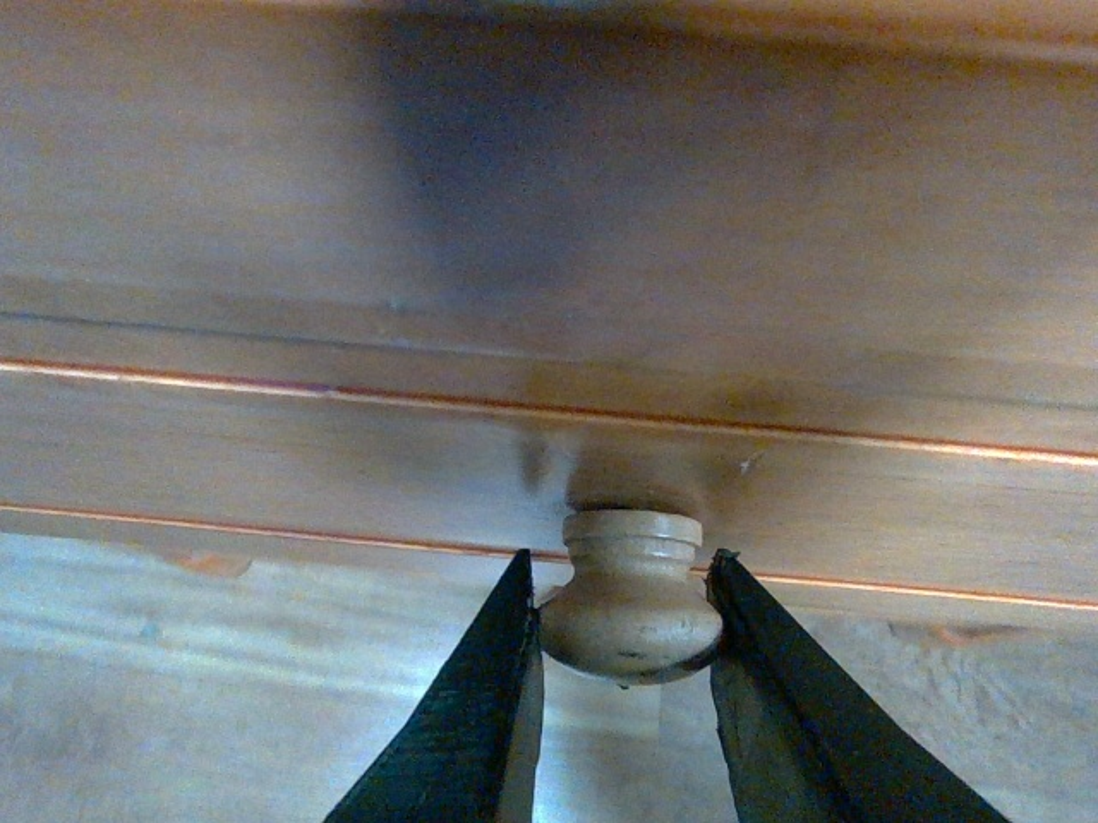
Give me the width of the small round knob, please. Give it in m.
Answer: 0.019 meters
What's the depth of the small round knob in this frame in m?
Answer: 0.080 meters
